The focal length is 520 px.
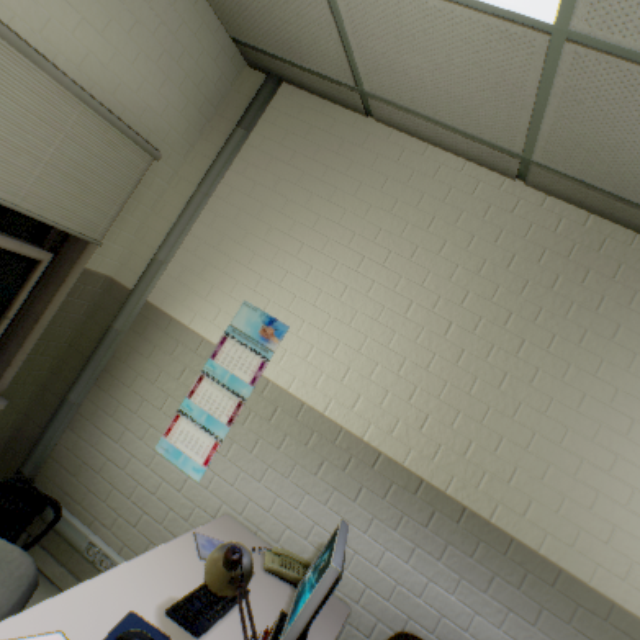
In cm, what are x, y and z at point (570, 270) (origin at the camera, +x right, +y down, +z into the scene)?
(136, -27, 275)

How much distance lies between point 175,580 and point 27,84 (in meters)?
2.18

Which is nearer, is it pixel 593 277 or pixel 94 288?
pixel 593 277

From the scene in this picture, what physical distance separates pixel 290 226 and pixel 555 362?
66.9 inches

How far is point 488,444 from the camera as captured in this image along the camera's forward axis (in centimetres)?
275

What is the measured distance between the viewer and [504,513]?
2.69 metres

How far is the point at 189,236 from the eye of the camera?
11.1 ft

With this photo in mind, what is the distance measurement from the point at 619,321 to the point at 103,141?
288 cm

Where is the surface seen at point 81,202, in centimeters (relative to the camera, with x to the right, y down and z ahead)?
(-129, -66, 287)

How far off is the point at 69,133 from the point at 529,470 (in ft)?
9.33

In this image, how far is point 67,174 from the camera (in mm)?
2700

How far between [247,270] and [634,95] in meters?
2.23

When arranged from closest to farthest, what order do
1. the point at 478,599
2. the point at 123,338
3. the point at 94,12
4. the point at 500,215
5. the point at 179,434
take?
the point at 94,12 < the point at 478,599 < the point at 500,215 < the point at 179,434 < the point at 123,338

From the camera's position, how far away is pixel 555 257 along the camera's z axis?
9.12ft

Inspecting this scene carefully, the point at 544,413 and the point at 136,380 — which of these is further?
the point at 136,380

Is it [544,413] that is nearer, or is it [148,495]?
[544,413]

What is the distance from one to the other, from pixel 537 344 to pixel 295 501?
155 centimetres

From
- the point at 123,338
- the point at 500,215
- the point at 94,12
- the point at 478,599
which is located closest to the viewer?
the point at 94,12

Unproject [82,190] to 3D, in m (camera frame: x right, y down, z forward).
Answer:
(-1.27, -0.71, 2.84)

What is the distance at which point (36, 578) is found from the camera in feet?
7.54

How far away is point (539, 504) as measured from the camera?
104 inches

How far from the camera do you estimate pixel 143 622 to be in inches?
75.6

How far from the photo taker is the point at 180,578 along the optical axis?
2.27m
